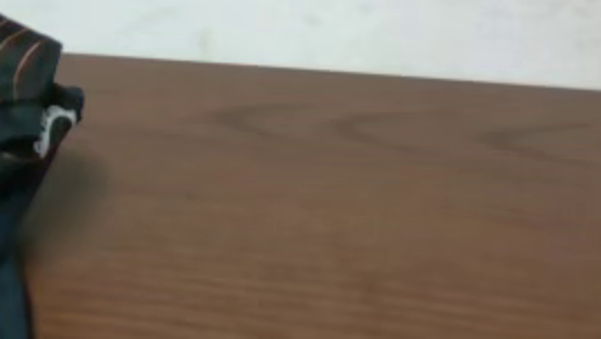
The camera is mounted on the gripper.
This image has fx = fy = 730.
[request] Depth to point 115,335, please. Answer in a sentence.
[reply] The camera is separated from point 115,335 by 33.7 cm.
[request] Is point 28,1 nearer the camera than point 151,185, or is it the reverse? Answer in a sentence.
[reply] Depth-wise, of point 28,1 and point 151,185, the nearer is point 151,185.
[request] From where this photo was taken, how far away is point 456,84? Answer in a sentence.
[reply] The distance between the camera and point 456,84 comes out to 62.1 cm.
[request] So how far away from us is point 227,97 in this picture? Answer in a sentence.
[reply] The z-distance from the camera to point 227,97 is 56.5 cm.
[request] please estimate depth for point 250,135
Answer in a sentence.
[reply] Point 250,135 sits 51.4 cm from the camera.
